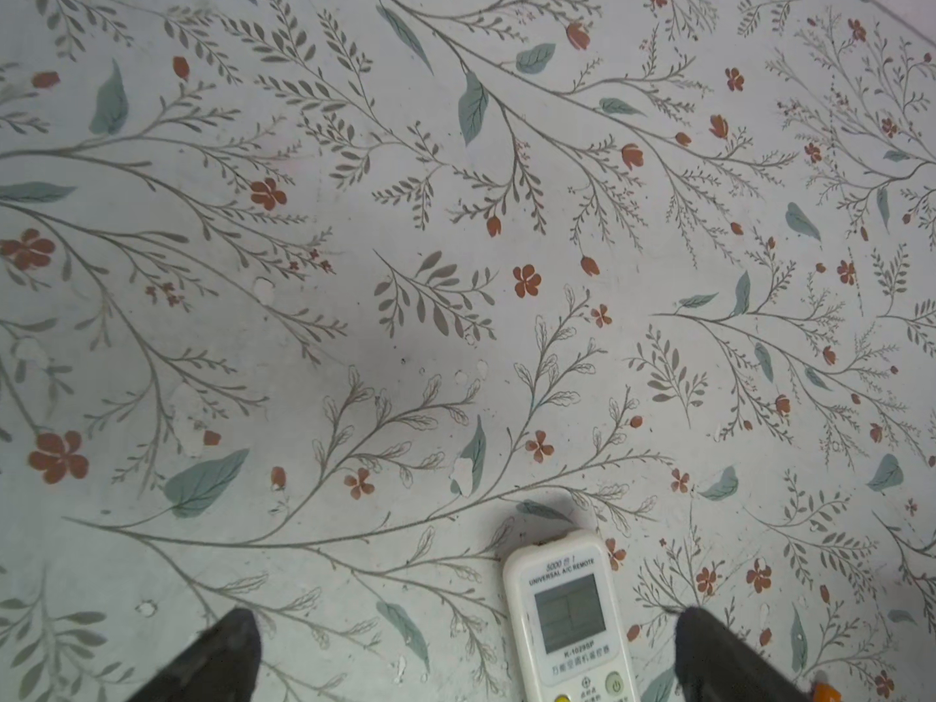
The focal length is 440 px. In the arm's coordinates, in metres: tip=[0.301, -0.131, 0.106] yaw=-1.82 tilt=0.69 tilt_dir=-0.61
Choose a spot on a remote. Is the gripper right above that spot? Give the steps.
Remote: pixel (559, 587)
Going straight down, the gripper lands at: (398, 547)
Gap right in the picture ≈ 0.065 m
Gap up in the picture ≈ -0.015 m
Picture right, in the arm's axes = (cos(yaw), sin(yaw)) = (cos(-1.82), sin(-1.82)) = (-0.247, -0.969)
Picture up, in the arm's axes = (-sin(yaw), cos(yaw)) = (0.969, -0.247)
Move = gap right × picture right + gap up × picture up = 0.065 × (-0.247, -0.969) + (-0.015) × (0.969, -0.247) = (-0.031, -0.059) m
Target = tip + move = (0.301, -0.131) + (-0.031, -0.059) = (0.270, -0.190) m
Distance to move = √((-0.031)² + (-0.059)²) = 0.067 m
Lined up (within 0.02 m)? 0.067 ≥ 0.02, so no
